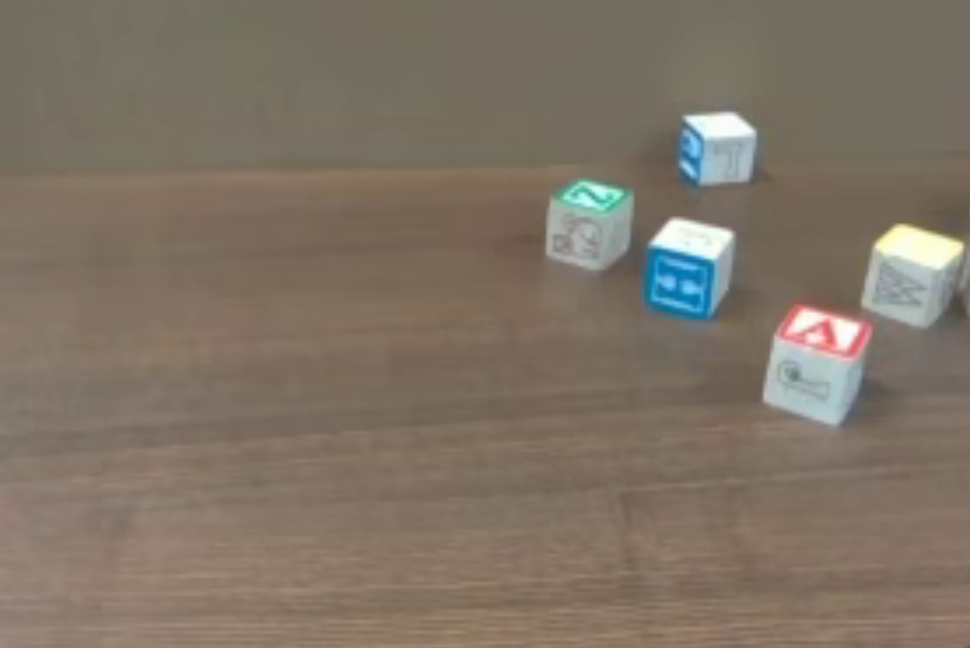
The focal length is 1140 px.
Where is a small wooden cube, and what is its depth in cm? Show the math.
Pixel: (814, 369)
Edge pixels: (800, 416), (832, 312)
Apparent size = √((832 − 800)² + (416 − 312)²) = 109 px
True size ≈ 4.1 cm
Depth = focal length × true size / apparent size = 1140 × 4.1 / 109 = 42.9 cm
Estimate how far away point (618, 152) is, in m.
0.641
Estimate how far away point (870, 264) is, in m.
0.533
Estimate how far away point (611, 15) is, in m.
0.603
